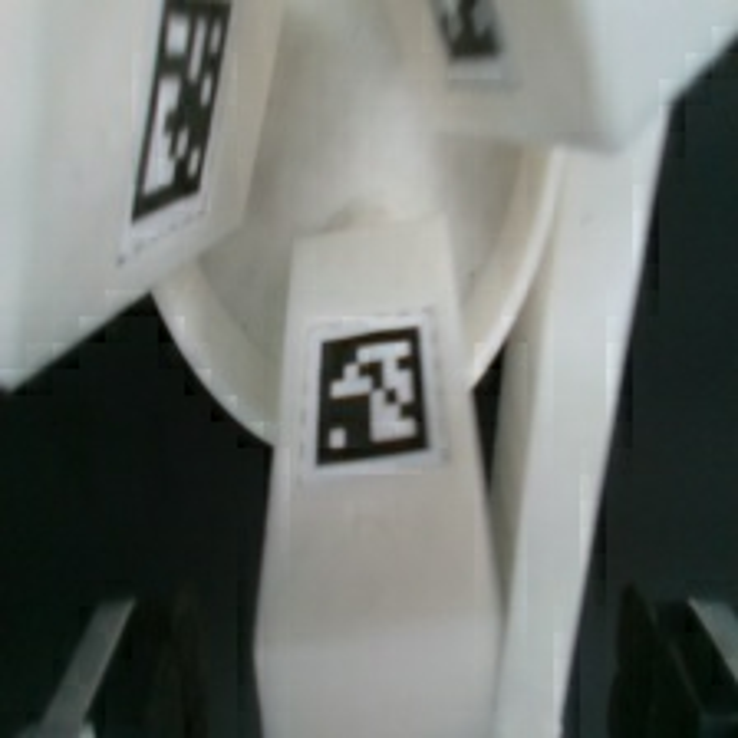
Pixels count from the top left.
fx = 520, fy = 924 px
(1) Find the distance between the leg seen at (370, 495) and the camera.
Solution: 8.5 cm
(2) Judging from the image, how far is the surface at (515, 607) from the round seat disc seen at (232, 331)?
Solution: 9.0 cm
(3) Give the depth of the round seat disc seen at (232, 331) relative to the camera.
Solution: 13.8 cm
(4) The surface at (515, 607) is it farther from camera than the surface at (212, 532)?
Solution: no
